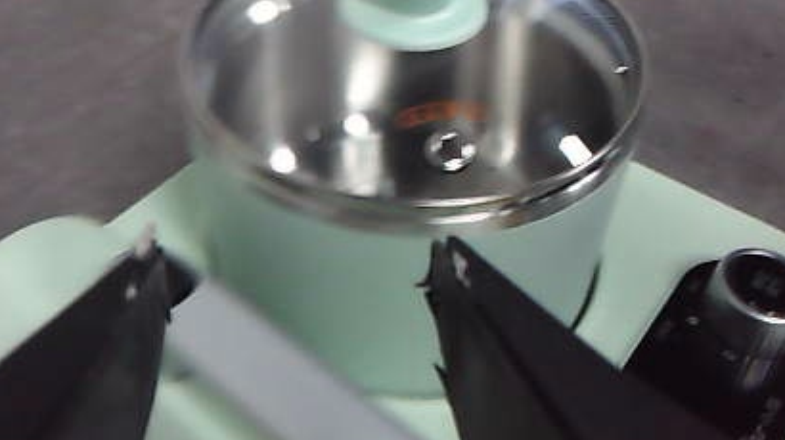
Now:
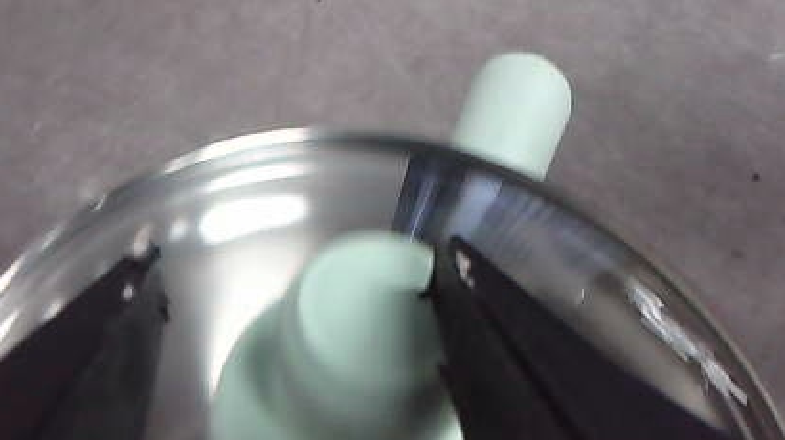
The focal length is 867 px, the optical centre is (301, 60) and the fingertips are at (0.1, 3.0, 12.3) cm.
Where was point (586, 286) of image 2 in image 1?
[553, 6]
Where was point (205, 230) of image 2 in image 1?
out of view
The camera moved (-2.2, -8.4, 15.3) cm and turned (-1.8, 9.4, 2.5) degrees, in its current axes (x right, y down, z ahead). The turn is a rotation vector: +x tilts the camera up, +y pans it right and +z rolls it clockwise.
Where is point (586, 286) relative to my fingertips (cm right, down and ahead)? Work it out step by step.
Match in image 1: (553, 6)
Lens distortion: small
Corrected for the turn = (553, 6) rotated by (1.8, -9.4, -2.5) degrees = (402, -27)
Parallax in y = -27 - 286 = -313 px
Pixels from centre = -27 - 60 = -87 px
Depth = (focal length * move down - pixels from centre * move ahead) / parallax = (867 * (-8.4) - (-87) * 15.3) / (-313) = (-7282.8 - (-1331.1)) / (-313) = -5951.7 / (-313) = 19.0 cm
Right of the camera = (x - centre x) * depth / focal length = (586 - 301) * 19.0 / 867 = 6.2 cm
Down from the camera = (y - centre y) * depth / focal length = (286 - 60) * 19.0 / 867 = 5.0 cm
From the fingertips = (right, down, depth) - fingertips = (6.2, 5.0, 19.0) - (0.1, 3.0, 12.3) = (6.1, 2.0, 6.7) cm
Between the fingers? no
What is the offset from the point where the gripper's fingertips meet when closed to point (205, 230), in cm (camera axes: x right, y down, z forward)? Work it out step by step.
Match in image 1: out of view, so can't triangulate
Depth ~ 21.1 cm
Right of the camera = (x - centre x) * depth / focal length = (205 - 301) * 21.1 / 867 = -2.3 cm
Down from the camera = (y - centre y) * depth / focal length = (230 - 60) * 21.1 / 867 = 4.1 cm
From the fingertips = (right, down, depth) - fingertips = (-2.3, 4.1, 21.1) - (0.1, 3.0, 12.3) = (-2.4, 1.1, 8.8) cm
Between the fingers? no
